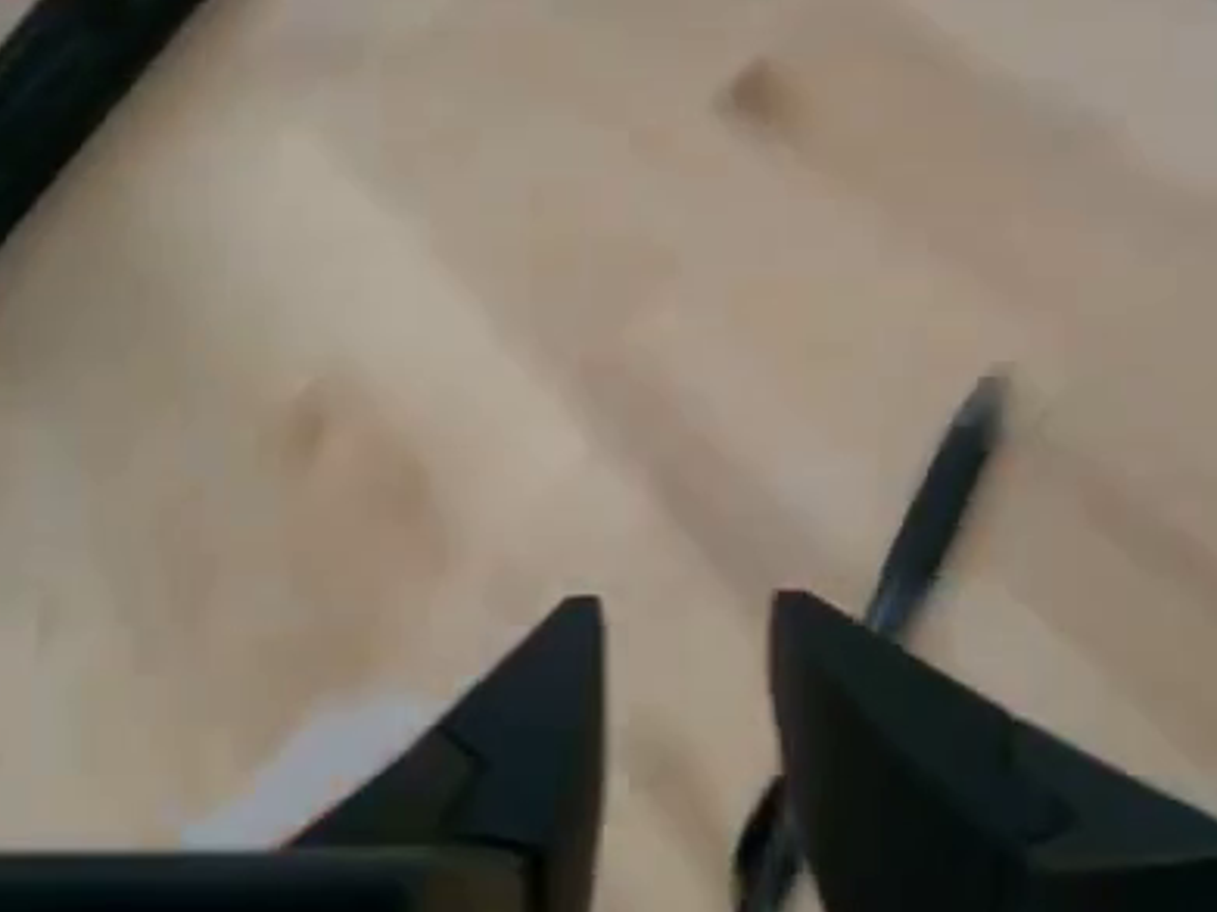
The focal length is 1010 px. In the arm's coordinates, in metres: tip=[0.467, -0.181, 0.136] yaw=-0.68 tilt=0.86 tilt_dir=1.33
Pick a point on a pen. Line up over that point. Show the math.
Pen: pixel (944, 505)
Spot straight below the gripper: (911, 760)
Gap right in the image ≈ 0.015 m
Gap up in the image ≈ 0.057 m
Image right, in the arm's axes = (cos(yaw), sin(yaw)) = (cos(-0.68), sin(-0.68)) = (0.778, -0.629)
Image up, in the arm's axes = (-sin(yaw), cos(yaw)) = (0.629, 0.778)
Move = gap right × image right + gap up × image up = 0.015 × (0.778, -0.629) + 0.057 × (0.629, 0.778) = (0.048, 0.035) m
Target = tip + move = (0.467, -0.181) + (0.048, 0.035) = (0.515, -0.146) m
Length of the move = √(0.048² + 0.035²) = 0.059 m
Already lined up (within 0.02 m)? 0.059 ≥ 0.02, so no
